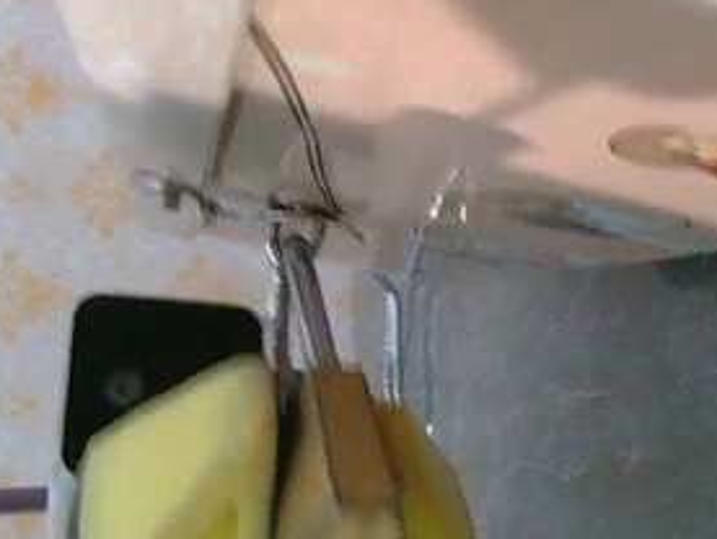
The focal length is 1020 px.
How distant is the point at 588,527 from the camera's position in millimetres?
268

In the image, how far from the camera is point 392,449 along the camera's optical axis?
124 millimetres

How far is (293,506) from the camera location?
0.115 metres

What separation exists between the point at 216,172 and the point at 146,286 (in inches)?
22.59

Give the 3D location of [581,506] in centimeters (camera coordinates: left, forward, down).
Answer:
(-6.1, 27.3, 6.5)

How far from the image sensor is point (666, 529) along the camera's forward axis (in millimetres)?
224

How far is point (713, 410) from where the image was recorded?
0.206m

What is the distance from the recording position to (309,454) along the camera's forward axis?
0.115 meters

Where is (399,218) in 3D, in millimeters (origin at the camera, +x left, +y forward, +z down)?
(-6, 153, -8)

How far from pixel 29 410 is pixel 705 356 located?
0.556 meters

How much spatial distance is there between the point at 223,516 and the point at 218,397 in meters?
0.015

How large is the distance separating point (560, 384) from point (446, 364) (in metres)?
0.128

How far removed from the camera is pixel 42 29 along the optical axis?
71.6 centimetres

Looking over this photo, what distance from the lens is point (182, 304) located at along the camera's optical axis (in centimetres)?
21.8

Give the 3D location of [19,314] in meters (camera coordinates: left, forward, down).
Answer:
(0.225, 0.685, 0.031)

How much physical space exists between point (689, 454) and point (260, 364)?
0.126 metres

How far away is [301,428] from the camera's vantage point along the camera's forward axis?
0.392 feet
